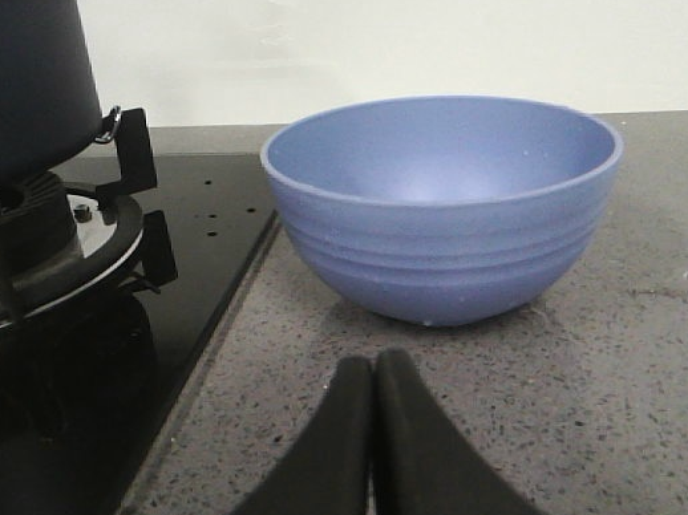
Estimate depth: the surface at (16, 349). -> 0.279 meters.
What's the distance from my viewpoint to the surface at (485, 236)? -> 0.214 meters.
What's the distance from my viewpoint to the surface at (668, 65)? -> 0.548 meters.
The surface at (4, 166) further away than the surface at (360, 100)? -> No.
